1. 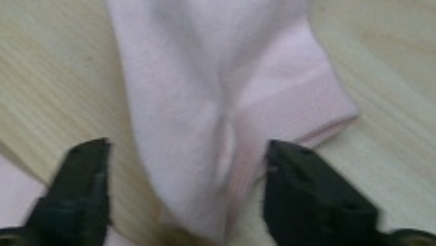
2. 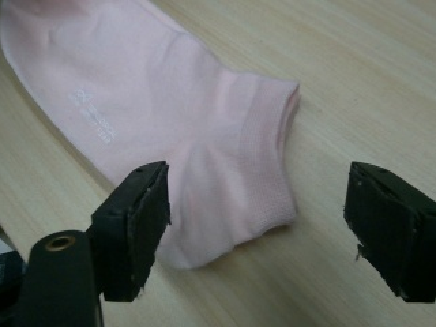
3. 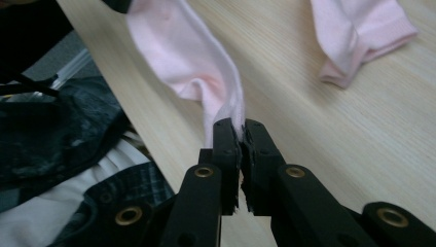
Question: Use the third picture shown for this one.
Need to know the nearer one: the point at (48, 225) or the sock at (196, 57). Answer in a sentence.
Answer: Looking at the point at (48, 225) and the sock at (196, 57), the camera sits closer to the sock at (196, 57).

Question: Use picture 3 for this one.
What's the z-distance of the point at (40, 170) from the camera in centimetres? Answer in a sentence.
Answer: The distance between the lens and the point at (40, 170) is 23.4 centimetres.

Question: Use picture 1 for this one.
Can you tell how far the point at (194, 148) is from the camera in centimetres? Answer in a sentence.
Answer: The distance between the lens and the point at (194, 148) is 8.8 centimetres.

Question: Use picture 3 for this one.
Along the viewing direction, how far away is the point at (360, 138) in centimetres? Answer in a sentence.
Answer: From where the picture was taken, the point at (360, 138) is about 15.4 centimetres away.

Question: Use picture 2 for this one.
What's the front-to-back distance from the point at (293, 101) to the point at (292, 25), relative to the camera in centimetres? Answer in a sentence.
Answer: The depth of the point at (292, 25) exceeds that of the point at (293, 101) by 2.8 centimetres.

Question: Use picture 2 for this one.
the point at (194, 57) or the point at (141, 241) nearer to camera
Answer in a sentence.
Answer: Depth-wise, of the point at (194, 57) and the point at (141, 241), the nearer is the point at (141, 241).

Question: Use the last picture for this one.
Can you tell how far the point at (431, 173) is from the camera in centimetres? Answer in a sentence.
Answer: The depth at the point at (431, 173) is 13.7 centimetres.

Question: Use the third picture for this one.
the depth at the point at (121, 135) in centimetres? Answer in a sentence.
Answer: The point at (121, 135) sits 27.3 centimetres from the camera.

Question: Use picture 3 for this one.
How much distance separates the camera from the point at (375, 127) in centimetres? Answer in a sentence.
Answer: Relative to the camera, the point at (375, 127) sits at a depth of 15.4 centimetres.

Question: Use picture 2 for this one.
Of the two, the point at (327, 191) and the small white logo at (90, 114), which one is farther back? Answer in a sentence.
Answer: For the point at (327, 191) versus the small white logo at (90, 114), the deeper object is the small white logo at (90, 114).

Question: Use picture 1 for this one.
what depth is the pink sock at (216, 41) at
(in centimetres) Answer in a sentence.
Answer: The pink sock at (216, 41) lies at roughly 13.8 centimetres from the camera.

